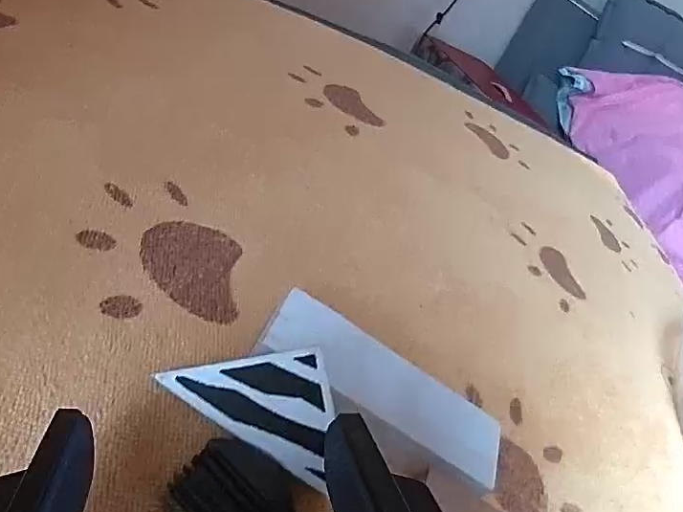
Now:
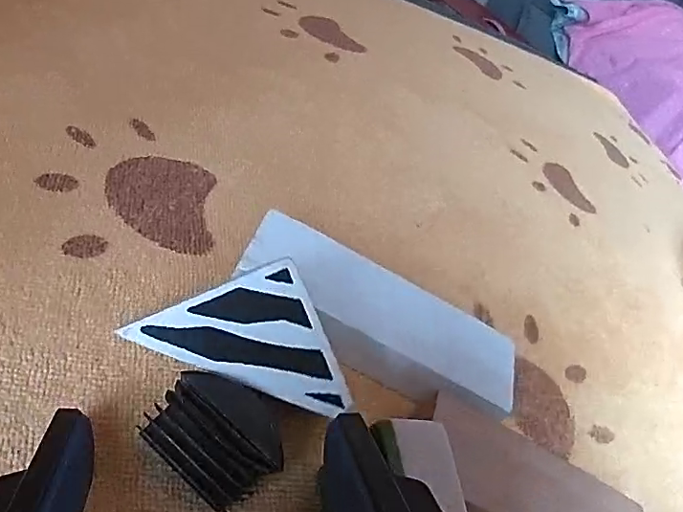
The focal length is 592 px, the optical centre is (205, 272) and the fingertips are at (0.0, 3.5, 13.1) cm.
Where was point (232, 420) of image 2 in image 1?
[250, 480]
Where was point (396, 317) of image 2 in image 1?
[397, 396]
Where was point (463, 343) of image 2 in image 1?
[454, 422]
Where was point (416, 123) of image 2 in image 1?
[425, 204]
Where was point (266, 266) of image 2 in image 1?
[289, 346]
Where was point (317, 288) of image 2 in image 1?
[332, 368]
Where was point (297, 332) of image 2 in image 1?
[313, 413]
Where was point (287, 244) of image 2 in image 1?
[307, 323]
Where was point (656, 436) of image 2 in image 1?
out of view
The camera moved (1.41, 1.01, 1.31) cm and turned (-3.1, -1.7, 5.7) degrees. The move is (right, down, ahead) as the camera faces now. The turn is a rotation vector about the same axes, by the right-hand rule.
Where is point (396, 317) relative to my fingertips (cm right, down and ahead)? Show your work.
Same point in image 1: (397, 396)
Lens distortion: too large to triangulate
Depth by eye ~ 15.7 cm
Right of the camera ~ 5.3 cm
Down from the camera ~ 1.2 cm
Offset = (right, down, depth) - fingertips = (5.3, 1.2, 15.7) - (0.0, 3.5, 13.1) = (5.3, -2.3, 2.6) cm
Would the fingertips close on that exact spot? no
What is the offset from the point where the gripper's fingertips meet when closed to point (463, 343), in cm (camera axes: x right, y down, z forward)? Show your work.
Same point in image 1: (454, 422)
Lens distortion: too large to triangulate
Depth by eye ~ 15.8 cm
Right of the camera ~ 7.4 cm
Down from the camera ~ 2.0 cm
Offset = (right, down, depth) - fingertips = (7.4, 2.0, 15.8) - (0.0, 3.5, 13.1) = (7.4, -1.5, 2.7) cm
Would the fingertips close on that exact spot? no
